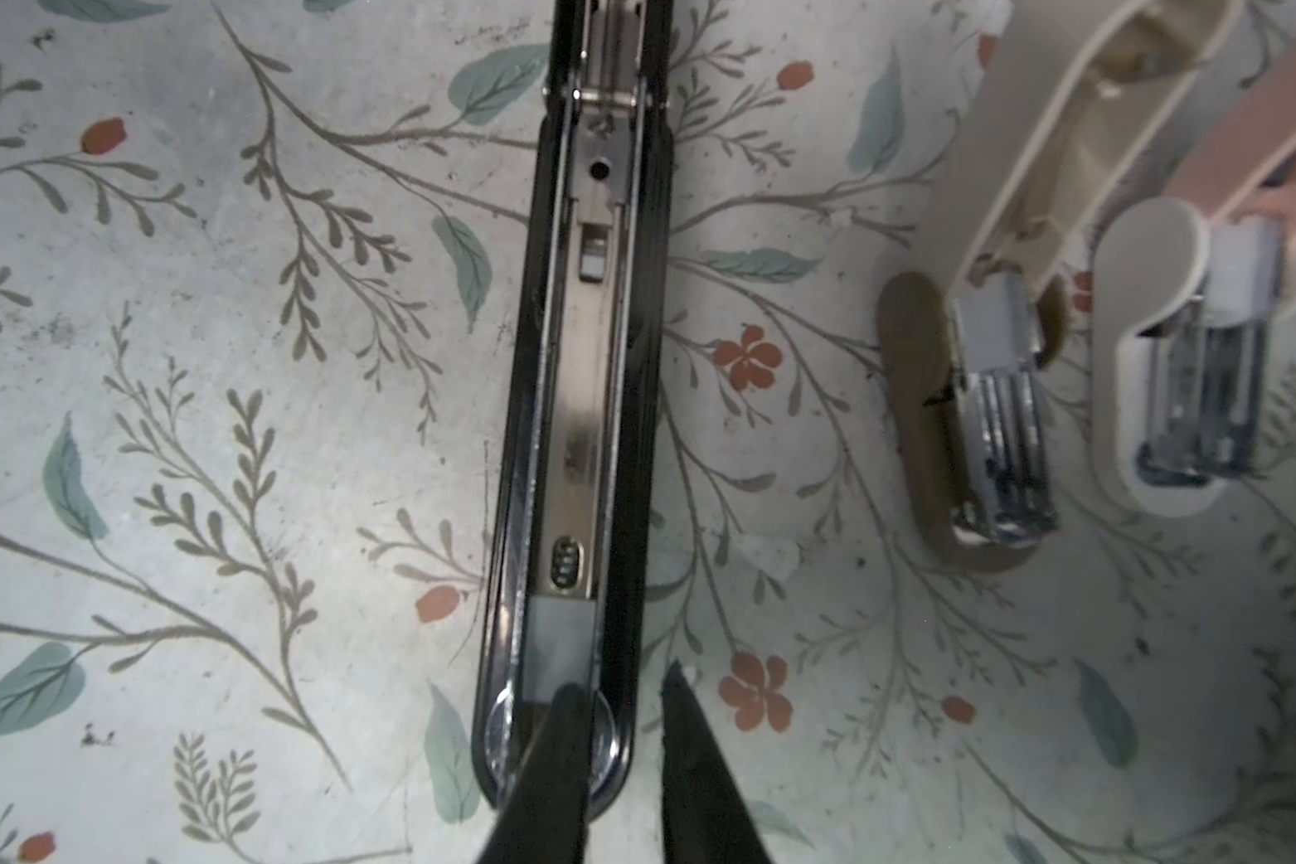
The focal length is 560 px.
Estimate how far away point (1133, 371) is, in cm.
12.7
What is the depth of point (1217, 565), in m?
0.14
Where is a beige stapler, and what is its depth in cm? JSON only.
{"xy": [971, 394], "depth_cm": 11.6}
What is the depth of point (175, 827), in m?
0.13
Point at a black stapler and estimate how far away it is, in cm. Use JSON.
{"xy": [592, 346], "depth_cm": 10.9}
